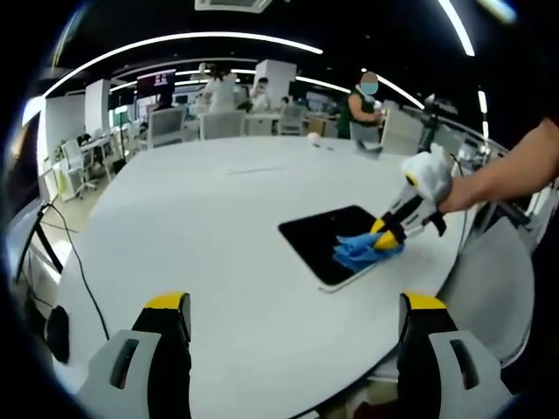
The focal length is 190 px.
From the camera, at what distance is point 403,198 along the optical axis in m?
0.286

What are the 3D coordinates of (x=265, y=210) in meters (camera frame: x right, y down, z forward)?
(-0.052, -0.006, 0.392)

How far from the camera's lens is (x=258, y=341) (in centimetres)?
16.9

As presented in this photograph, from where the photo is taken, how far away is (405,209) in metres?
0.277

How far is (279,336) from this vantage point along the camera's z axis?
17.8cm

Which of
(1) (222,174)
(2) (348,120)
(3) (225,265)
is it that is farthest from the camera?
(2) (348,120)

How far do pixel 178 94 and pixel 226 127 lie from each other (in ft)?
17.496

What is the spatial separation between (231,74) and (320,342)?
8.215 feet

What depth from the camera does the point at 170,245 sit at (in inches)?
10.59

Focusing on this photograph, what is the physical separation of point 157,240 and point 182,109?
198.2cm

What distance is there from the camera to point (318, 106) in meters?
5.211

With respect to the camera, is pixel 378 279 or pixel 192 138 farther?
pixel 192 138

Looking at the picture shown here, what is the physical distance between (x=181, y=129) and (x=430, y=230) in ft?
7.582

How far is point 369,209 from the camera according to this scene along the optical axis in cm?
45.2

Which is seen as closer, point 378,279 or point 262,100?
point 378,279

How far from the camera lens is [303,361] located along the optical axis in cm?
15.3

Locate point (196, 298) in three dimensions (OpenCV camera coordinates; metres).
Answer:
(-0.123, 0.111, 0.200)

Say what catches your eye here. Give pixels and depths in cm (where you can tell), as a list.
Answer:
- blue cleaning cloth (360,250): 28.1 cm
- grey mesh chair (498,279)
- black cable (79,261)
- white round table (210,227): 32.5 cm
- dark rectangular mirror (330,245)
